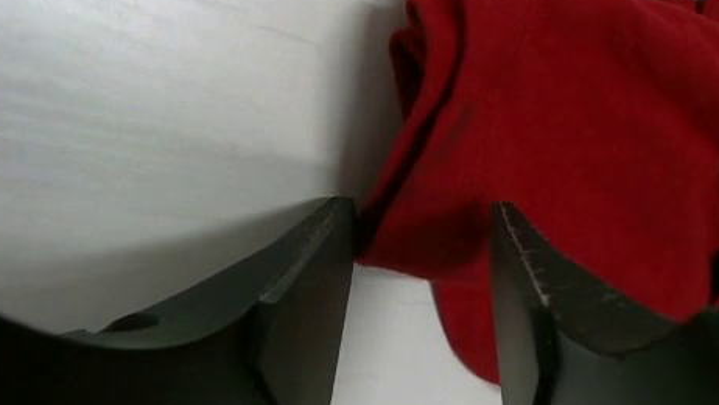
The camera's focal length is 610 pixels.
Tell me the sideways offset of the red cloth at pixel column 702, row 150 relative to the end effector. It's 10.0 cm to the right.
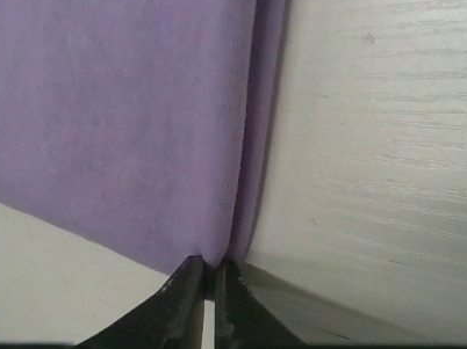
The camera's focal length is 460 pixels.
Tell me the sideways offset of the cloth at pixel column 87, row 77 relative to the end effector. It's 4.8 cm to the left.
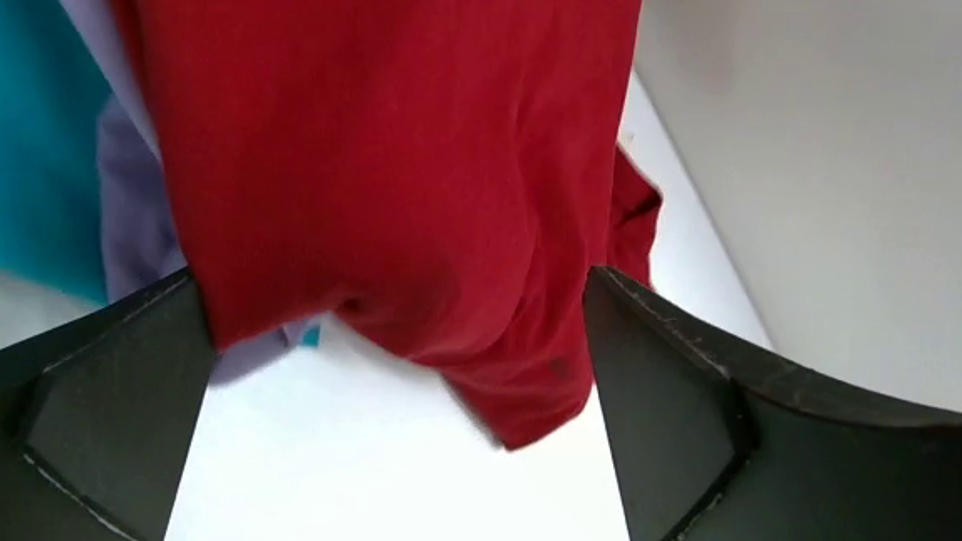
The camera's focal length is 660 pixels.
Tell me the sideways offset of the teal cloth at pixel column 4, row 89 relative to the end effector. It's 11.9 cm to the left.
